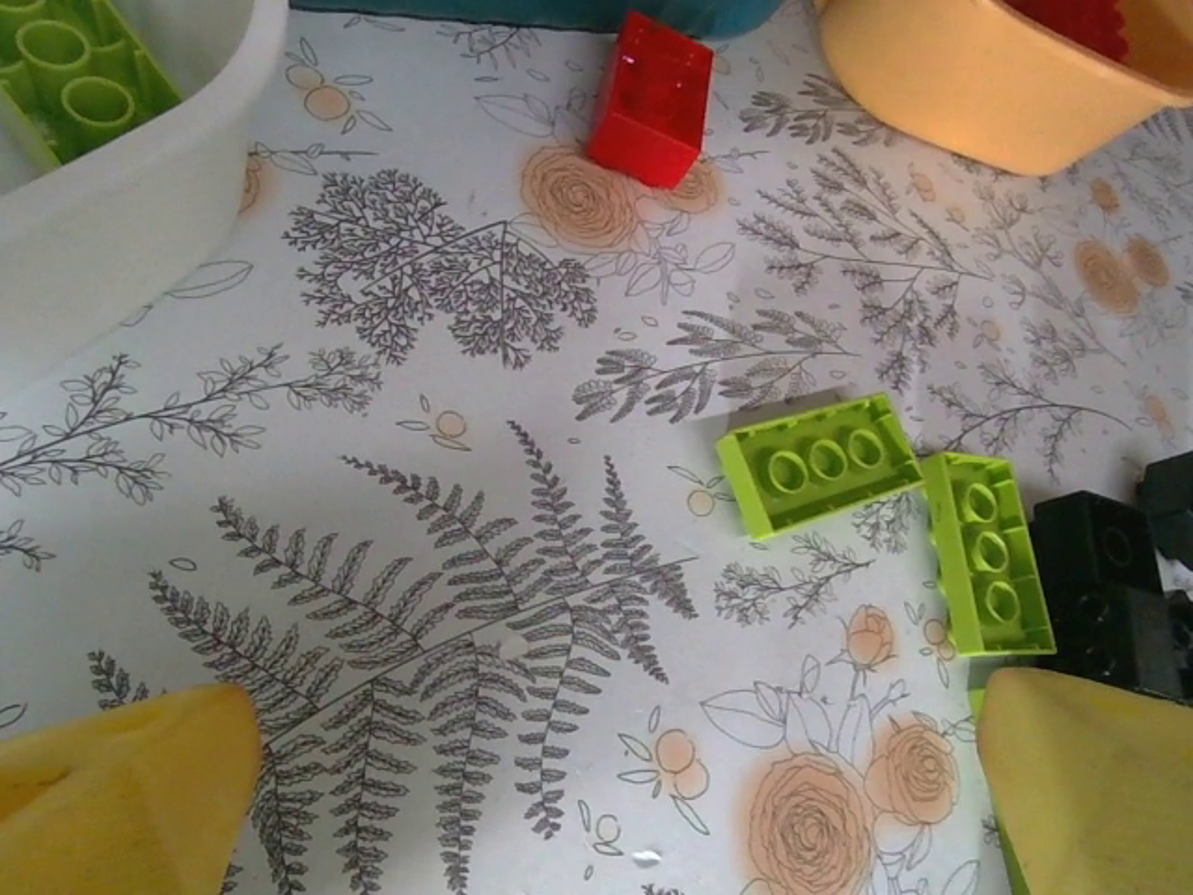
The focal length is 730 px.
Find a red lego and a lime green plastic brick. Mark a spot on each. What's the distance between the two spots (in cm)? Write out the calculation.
Red lego: at (653, 101), depth ≈ 22.5 cm
Lime green plastic brick: at (802, 467), depth ≈ 21.0 cm
Difference across the image ≈ 12.1 cm
Depth difference = 22.5 - 21.0 = 1.5 cm
Straight-line distance = √(difference across the image² + depth difference²) = √(12.1² + 1.5²) = 12.2 cm
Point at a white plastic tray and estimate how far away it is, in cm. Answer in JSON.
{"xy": [97, 234], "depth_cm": 12.0}
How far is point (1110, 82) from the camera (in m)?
0.26
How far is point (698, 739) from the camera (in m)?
0.18
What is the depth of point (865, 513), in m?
0.23
